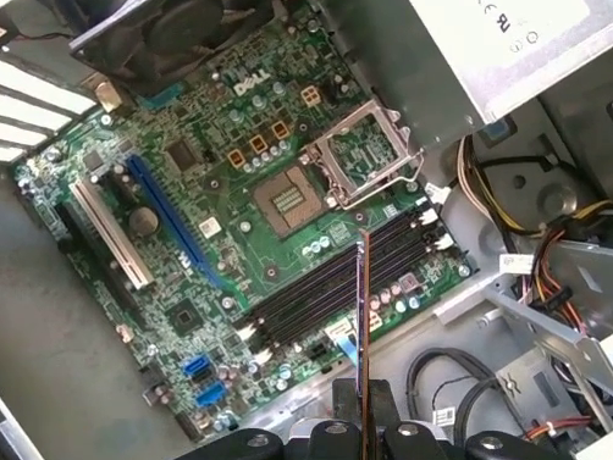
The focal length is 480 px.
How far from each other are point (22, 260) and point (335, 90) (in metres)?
0.236

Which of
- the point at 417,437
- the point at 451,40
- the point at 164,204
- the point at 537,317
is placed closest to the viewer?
the point at 417,437

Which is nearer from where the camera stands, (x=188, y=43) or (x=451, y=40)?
(x=451, y=40)

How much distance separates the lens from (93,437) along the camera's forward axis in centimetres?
27.7

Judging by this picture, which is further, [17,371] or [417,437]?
[17,371]

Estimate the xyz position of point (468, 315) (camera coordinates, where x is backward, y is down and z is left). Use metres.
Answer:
(-0.360, 0.065, -0.123)

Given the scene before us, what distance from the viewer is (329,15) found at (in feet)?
1.120

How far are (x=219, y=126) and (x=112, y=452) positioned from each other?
0.723 ft

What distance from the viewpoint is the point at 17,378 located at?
0.255 meters

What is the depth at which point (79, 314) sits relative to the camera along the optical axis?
33.5 cm

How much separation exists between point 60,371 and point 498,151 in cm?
32.5

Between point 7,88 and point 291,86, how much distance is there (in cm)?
16.9

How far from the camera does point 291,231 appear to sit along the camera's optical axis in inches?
13.55

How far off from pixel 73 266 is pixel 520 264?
1.035 feet

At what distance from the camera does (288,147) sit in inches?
13.52

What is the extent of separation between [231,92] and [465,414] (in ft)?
0.929

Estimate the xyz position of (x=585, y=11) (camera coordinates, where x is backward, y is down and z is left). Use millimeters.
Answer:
(-197, -91, -116)

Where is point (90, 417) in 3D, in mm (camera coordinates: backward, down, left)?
(-285, 111, 127)

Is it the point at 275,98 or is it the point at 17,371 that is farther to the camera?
the point at 275,98

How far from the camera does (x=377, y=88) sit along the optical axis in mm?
339

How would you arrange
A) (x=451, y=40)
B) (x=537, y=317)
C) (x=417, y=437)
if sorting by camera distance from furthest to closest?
(x=537, y=317)
(x=451, y=40)
(x=417, y=437)

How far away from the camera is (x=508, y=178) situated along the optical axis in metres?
0.350

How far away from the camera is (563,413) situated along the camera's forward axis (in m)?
0.305
